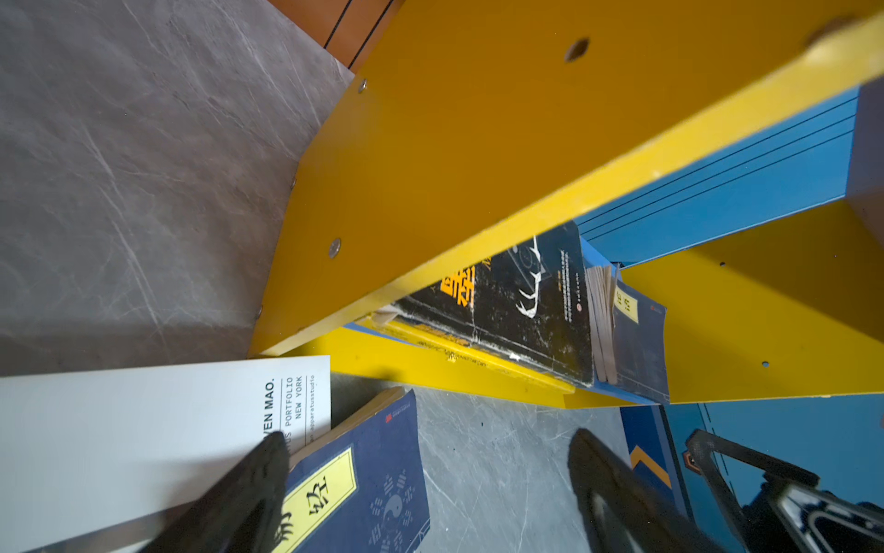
Query: Would a block dropped immediately to the image-right of the larger white book at (118, 444) crowd the space between the larger white book at (118, 444) and the navy book at (354, 505)?
(a) yes
(b) no
Result: a
Query: In a left-right mirrored copy of the photo, which side of the navy book at (354, 505) is the larger white book at (118, 444) on, left or right?
(a) right
(b) left
Result: a
